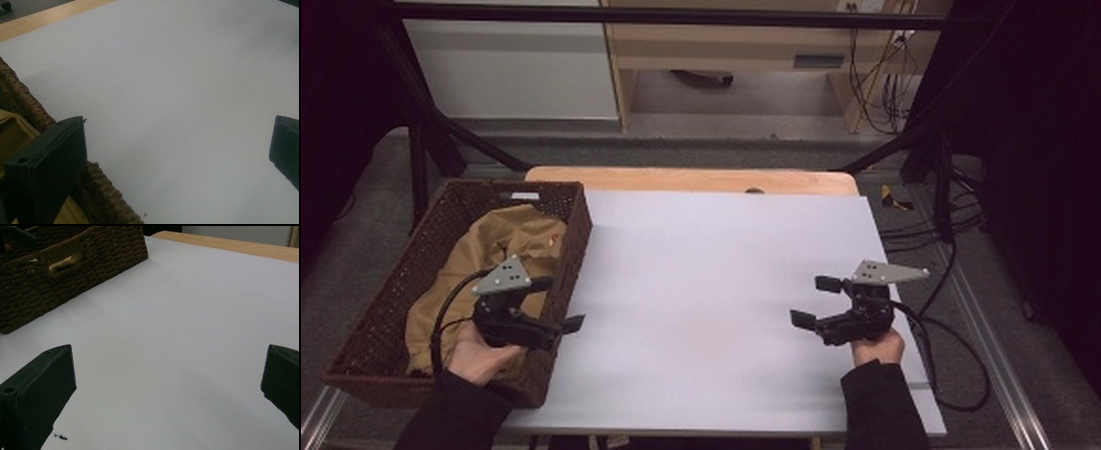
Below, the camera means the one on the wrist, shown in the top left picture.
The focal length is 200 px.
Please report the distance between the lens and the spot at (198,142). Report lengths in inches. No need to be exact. Roughly 9 inches from the viewpoint.
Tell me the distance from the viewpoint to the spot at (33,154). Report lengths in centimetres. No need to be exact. It's about 6 centimetres away.
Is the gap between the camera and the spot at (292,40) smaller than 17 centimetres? No
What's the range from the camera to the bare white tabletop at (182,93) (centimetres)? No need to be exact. Somewhere near 29 centimetres.
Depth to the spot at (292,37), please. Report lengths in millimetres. It's roughly 399 millimetres from the lens.
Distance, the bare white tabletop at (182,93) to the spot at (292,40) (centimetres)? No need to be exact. Straight line: 28 centimetres.
